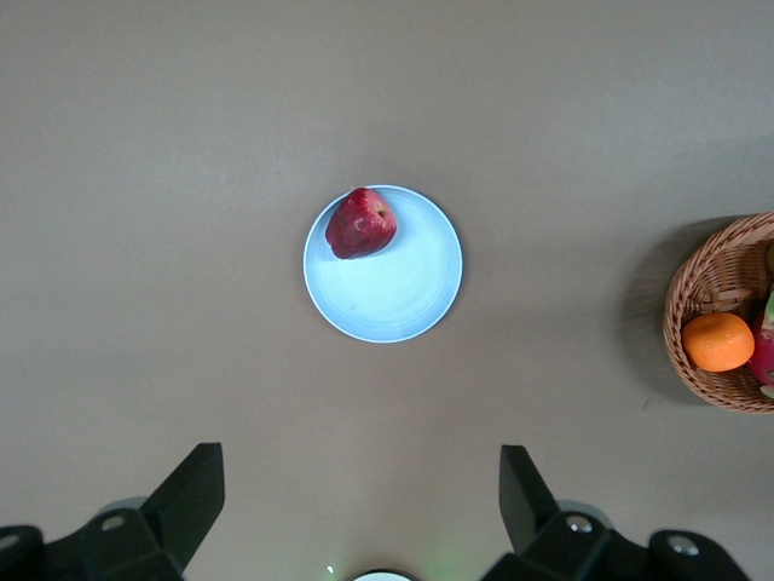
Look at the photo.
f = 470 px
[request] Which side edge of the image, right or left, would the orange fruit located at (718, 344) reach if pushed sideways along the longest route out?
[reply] Left.
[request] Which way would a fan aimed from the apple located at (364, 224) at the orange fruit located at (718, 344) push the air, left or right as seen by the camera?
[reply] Right.
